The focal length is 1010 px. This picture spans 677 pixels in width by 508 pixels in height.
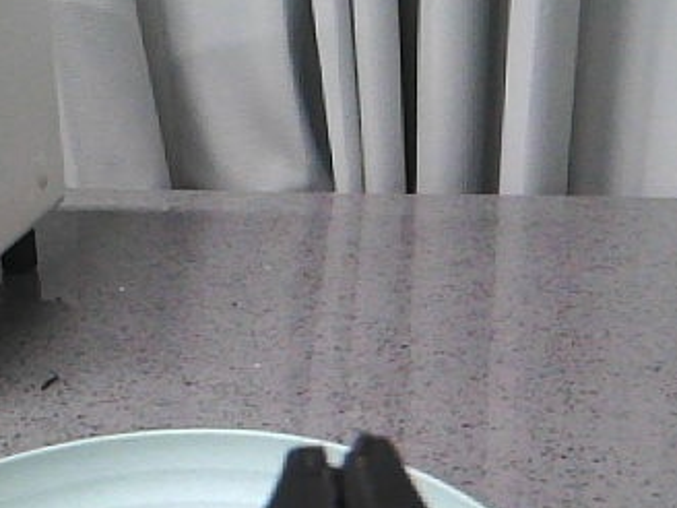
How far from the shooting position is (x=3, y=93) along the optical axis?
448 millimetres

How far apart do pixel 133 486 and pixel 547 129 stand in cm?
44.2

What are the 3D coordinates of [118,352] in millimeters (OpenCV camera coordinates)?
(-93, 42, 431)

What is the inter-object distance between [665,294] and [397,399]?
178 mm

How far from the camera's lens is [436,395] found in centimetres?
39.3

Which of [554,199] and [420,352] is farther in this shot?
[554,199]

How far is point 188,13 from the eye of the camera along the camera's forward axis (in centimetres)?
68.1

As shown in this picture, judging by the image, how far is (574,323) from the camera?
1.505 feet

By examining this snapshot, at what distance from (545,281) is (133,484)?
27.1cm

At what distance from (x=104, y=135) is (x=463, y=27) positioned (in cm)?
24.6

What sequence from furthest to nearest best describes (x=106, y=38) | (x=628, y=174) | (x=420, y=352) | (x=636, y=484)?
1. (x=628, y=174)
2. (x=106, y=38)
3. (x=420, y=352)
4. (x=636, y=484)

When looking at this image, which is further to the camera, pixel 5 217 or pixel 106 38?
pixel 106 38

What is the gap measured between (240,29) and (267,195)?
11.3 cm

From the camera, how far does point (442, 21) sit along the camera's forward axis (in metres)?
0.652

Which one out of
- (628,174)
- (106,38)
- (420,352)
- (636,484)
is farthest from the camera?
(628,174)

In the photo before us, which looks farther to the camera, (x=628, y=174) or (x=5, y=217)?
(x=628, y=174)

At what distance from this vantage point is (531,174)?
674 millimetres

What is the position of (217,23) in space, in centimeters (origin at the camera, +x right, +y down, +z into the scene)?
(-8.1, -15.5, 67.9)

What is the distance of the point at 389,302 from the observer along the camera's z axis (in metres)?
0.485

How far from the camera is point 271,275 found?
0.520 metres

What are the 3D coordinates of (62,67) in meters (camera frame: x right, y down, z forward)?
(-0.177, -0.120, 0.651)

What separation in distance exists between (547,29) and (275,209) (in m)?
0.209

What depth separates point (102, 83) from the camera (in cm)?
65.7
